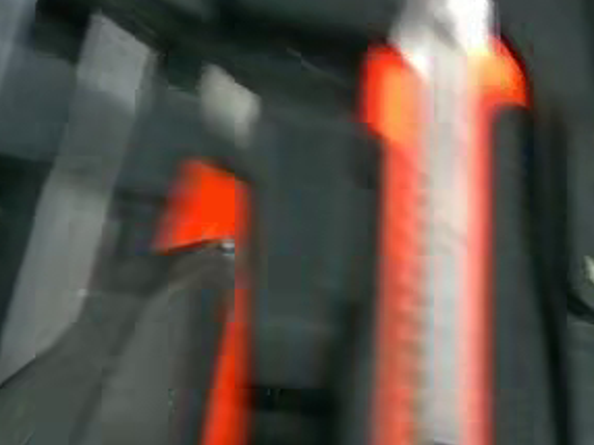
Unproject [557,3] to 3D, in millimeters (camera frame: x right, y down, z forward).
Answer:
(55, -46, 167)

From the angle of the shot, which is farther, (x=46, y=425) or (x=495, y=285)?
(x=495, y=285)

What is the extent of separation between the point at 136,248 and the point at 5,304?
0.068ft

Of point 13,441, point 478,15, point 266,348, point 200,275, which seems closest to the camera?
point 13,441

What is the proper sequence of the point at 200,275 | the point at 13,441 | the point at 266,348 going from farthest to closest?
the point at 266,348
the point at 200,275
the point at 13,441

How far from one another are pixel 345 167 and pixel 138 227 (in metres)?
0.037

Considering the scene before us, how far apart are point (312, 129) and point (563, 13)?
62 mm

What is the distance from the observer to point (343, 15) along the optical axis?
0.538 feet

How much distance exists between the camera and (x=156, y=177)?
0.142m

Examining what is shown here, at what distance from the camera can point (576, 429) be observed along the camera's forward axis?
135 millimetres

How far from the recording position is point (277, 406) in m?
0.137

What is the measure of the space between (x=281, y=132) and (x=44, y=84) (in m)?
0.040

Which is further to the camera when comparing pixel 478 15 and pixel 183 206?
pixel 478 15

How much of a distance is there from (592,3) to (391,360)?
0.089 meters

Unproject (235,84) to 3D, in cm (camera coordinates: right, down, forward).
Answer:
(-1.1, -2.5, 15.5)

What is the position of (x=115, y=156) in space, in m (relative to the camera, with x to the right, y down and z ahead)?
(-0.029, -0.011, 0.142)

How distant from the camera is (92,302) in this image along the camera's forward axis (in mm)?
84

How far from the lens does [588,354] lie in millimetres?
139

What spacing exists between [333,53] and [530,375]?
0.075 meters

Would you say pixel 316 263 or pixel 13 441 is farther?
pixel 316 263

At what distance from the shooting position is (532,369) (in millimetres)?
139

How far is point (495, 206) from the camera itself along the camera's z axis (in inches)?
5.83

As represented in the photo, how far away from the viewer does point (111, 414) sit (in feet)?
0.234
